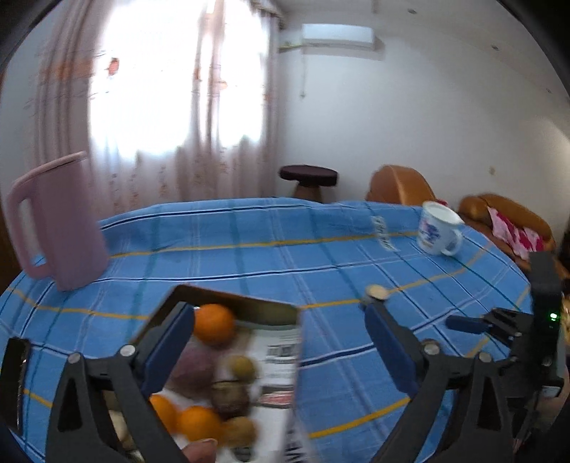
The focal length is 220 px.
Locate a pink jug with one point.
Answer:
[57,228]

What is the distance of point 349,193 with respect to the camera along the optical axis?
95.83 inches

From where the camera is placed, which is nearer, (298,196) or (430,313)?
(430,313)

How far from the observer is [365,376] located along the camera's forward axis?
0.591ft

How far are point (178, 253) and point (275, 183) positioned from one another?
7.588 feet

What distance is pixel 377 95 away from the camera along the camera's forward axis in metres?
1.827

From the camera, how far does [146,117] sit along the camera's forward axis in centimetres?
84.2

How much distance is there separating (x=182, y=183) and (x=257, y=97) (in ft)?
4.106

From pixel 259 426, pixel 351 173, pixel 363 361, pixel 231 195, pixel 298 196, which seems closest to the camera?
pixel 259 426

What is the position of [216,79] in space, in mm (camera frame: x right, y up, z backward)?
(-439, 1155, -1166)

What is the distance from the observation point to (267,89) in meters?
1.899

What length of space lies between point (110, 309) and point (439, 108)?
9.805ft

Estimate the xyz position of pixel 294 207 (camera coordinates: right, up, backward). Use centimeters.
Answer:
(3.1, 7.3, -43.2)

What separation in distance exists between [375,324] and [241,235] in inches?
12.93

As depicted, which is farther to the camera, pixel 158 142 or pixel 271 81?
pixel 271 81

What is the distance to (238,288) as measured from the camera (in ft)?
0.974

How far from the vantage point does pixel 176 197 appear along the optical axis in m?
1.222

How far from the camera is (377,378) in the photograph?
0.580ft

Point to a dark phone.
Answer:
(16,385)
